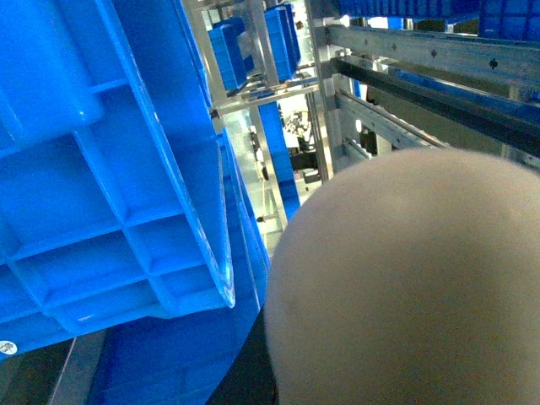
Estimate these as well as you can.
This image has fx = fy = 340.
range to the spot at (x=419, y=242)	5.6 centimeters
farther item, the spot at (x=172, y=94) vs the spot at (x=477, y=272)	The spot at (x=172, y=94)
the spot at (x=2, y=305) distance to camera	15.1 centimeters
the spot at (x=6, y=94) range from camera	10.1 centimeters
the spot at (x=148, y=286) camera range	16.0 centimeters
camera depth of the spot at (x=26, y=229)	13.9 centimeters
